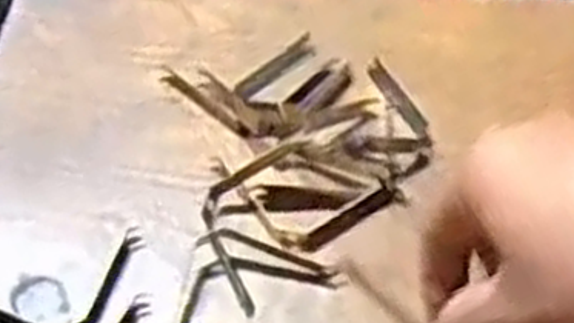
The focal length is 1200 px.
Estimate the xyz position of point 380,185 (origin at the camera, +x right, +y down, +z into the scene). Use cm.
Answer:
(3.8, 1.0, 49.4)

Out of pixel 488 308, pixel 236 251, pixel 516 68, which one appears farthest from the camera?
pixel 516 68

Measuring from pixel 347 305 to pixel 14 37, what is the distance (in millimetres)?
208

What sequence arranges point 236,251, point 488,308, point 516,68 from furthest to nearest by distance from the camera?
point 516,68, point 236,251, point 488,308

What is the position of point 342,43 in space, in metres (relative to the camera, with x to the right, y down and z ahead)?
(0.024, -0.052, 0.544)

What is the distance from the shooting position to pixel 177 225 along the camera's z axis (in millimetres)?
479

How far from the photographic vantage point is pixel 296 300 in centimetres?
46.1

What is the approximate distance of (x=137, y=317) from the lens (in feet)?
1.488

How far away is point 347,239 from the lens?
47.8 centimetres

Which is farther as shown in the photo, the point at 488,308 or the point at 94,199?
the point at 94,199

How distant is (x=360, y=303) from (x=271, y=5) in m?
0.171

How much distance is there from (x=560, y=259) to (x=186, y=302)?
15.3cm

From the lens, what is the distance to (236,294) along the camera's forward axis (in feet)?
1.515

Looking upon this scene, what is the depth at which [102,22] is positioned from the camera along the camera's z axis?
55.7 cm

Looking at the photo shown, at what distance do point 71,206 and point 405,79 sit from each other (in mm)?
155

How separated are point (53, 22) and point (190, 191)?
12.2 centimetres

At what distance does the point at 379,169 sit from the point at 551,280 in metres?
0.141

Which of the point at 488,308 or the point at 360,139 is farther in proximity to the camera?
the point at 360,139

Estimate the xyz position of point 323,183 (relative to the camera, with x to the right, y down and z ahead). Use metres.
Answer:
(0.015, 0.009, 0.495)

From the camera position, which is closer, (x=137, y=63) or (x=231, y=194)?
(x=231, y=194)

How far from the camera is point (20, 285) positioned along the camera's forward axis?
0.462 m

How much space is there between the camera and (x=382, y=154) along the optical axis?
1.656ft

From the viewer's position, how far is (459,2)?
56.1cm
